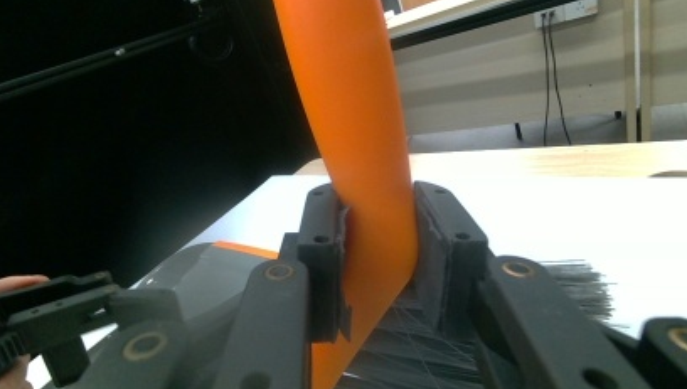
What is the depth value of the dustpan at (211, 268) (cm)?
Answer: Its depth is about 45.1 centimetres.
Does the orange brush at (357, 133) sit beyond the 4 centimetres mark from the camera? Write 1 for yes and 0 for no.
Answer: 1
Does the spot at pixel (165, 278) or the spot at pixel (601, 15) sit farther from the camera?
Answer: The spot at pixel (601, 15) is more distant.
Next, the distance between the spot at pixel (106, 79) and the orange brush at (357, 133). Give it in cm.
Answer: It comes to 129.4 centimetres.
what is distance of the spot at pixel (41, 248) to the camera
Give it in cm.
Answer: That's 98.6 centimetres.
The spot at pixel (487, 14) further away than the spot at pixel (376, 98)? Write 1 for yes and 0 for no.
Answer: 1
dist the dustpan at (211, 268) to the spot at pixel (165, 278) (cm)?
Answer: About 5.5 centimetres.
